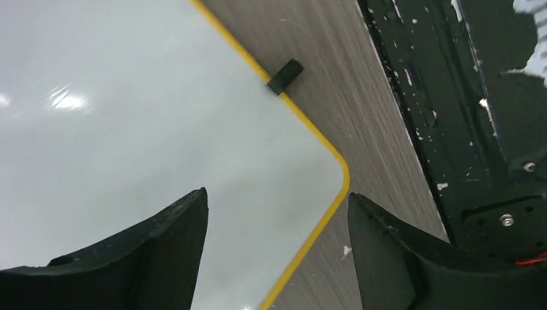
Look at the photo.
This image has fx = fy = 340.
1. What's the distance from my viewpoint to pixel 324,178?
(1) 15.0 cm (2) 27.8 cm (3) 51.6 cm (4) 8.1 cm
2
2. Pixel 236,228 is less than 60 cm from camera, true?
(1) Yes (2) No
1
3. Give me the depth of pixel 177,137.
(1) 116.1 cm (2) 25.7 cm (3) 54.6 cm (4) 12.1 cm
2
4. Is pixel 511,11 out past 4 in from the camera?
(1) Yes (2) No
1
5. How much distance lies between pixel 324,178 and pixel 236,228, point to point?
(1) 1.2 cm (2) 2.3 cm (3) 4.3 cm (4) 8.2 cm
4
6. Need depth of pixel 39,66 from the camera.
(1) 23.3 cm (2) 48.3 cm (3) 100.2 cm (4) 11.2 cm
1
